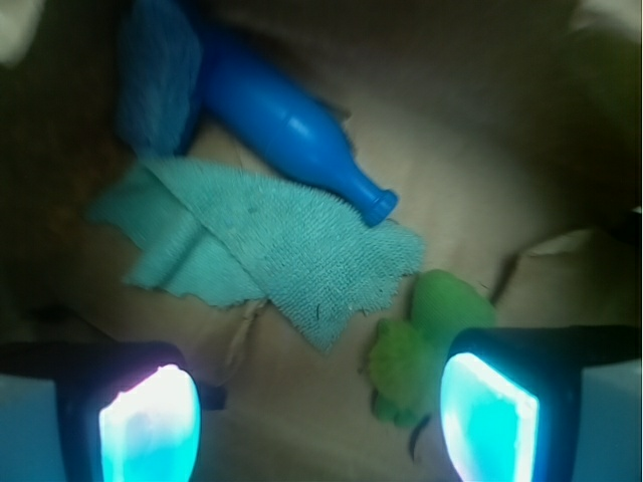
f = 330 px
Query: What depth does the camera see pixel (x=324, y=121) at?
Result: 143 mm
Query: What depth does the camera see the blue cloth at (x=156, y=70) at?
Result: 137 mm
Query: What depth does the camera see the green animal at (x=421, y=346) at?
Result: 137 mm
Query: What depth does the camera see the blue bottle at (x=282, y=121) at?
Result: 141 mm
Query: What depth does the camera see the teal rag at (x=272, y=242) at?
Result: 151 mm
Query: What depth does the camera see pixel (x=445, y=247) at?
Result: 160 mm
